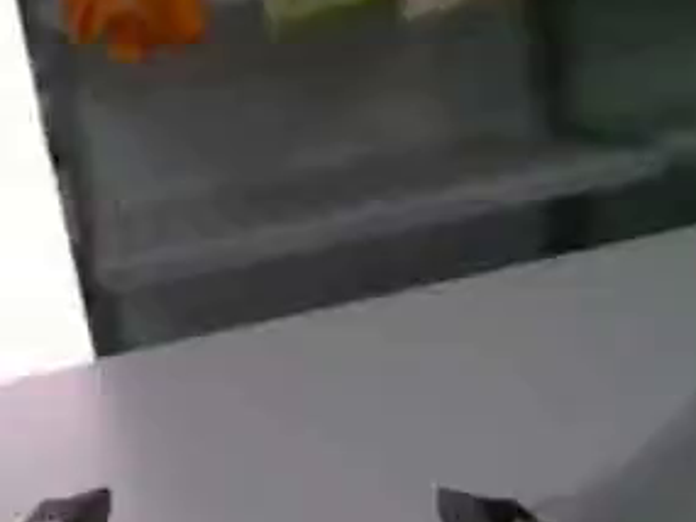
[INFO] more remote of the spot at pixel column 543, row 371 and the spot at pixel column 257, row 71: the spot at pixel column 257, row 71
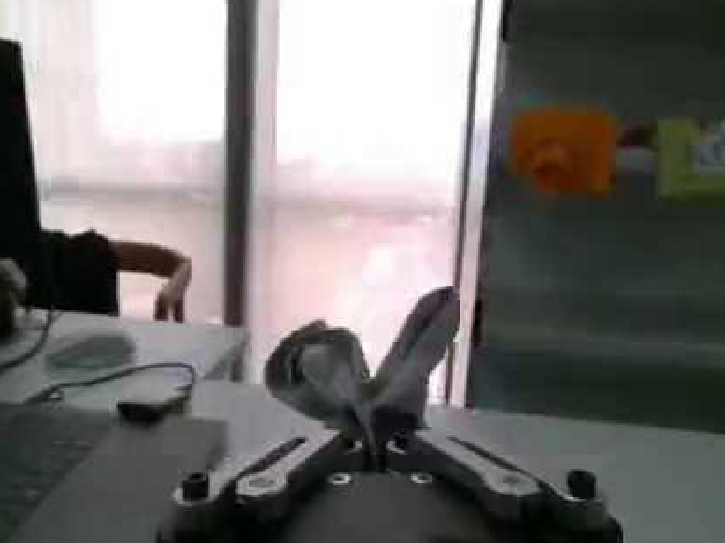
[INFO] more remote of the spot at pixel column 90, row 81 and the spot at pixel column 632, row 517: the spot at pixel column 90, row 81
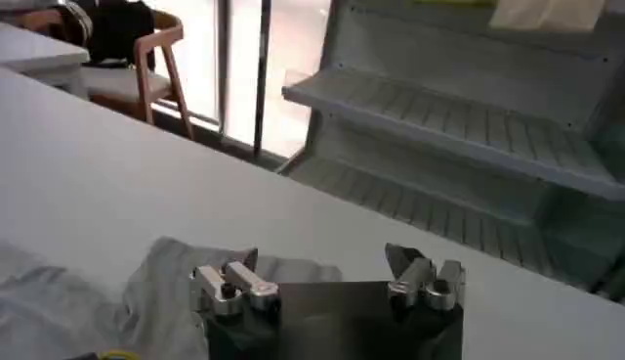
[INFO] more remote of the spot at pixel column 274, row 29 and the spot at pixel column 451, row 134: the spot at pixel column 274, row 29
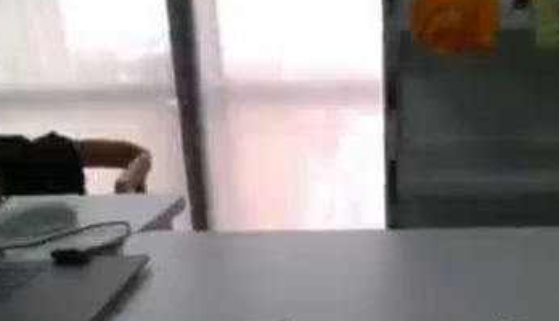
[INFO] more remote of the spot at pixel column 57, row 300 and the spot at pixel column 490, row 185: the spot at pixel column 490, row 185
